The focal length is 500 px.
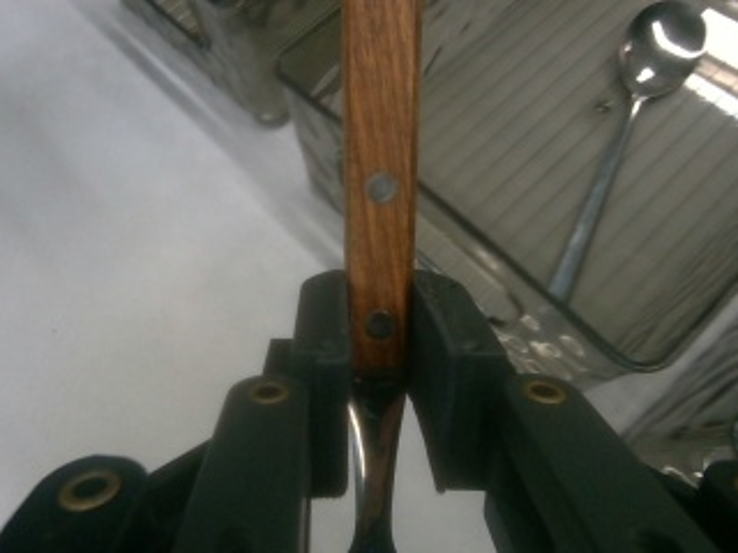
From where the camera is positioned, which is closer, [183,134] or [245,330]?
[245,330]

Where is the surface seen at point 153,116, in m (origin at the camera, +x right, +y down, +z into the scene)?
(-0.116, -0.086, 0.261)

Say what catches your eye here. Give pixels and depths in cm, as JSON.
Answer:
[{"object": "spoon", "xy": [663, 49], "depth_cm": 23.9}]

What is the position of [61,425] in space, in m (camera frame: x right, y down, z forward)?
(-0.131, 0.064, 0.204)

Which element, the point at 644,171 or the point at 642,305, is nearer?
the point at 642,305

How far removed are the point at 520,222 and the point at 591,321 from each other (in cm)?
5.2

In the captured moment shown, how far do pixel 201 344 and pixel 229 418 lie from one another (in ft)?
0.536

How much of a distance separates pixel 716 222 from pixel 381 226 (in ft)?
0.684

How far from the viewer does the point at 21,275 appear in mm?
229

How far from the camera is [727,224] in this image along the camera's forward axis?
0.744 feet

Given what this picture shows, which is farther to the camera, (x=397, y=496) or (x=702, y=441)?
(x=397, y=496)

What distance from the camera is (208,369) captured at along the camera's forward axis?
0.211 meters

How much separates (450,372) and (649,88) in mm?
239

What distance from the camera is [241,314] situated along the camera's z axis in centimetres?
22.0

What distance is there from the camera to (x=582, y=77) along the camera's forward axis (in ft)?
0.850

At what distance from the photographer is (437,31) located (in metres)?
0.243

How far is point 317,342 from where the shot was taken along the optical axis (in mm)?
75

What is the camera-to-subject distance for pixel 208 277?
22.7 cm
